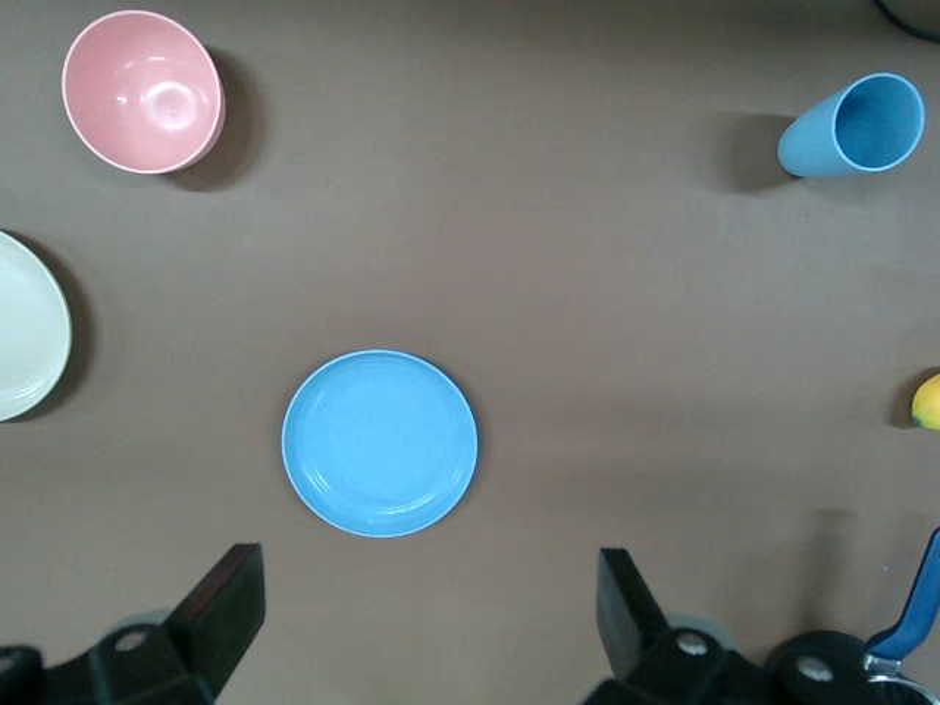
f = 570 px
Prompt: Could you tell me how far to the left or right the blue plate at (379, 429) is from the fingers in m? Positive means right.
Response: -0.084

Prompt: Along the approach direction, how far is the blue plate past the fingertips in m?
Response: 0.429

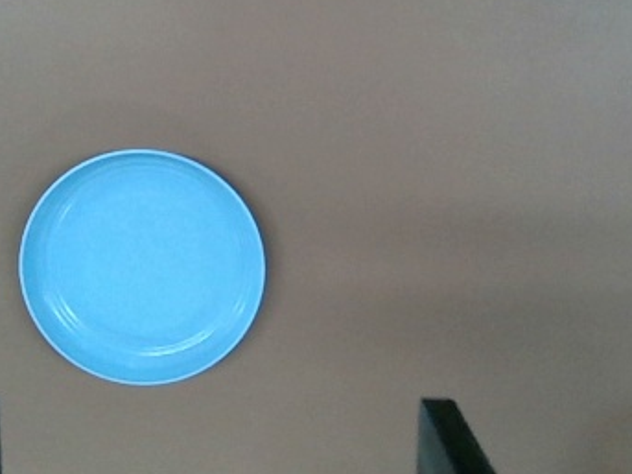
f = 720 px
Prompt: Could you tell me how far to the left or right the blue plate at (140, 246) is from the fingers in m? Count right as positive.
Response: -0.087

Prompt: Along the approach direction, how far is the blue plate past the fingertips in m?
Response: 0.429

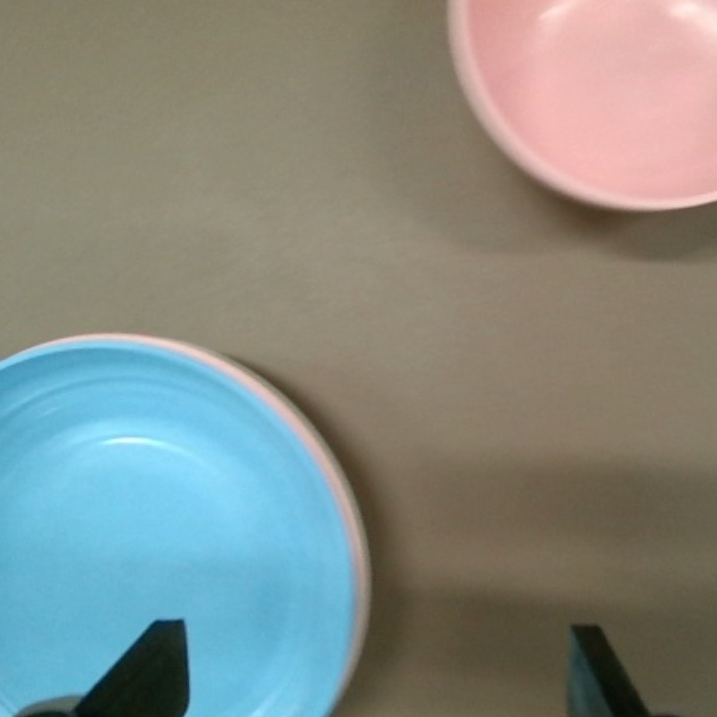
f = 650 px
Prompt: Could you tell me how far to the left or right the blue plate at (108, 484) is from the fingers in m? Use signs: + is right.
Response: -0.127

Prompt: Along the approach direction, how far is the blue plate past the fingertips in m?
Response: 0.122

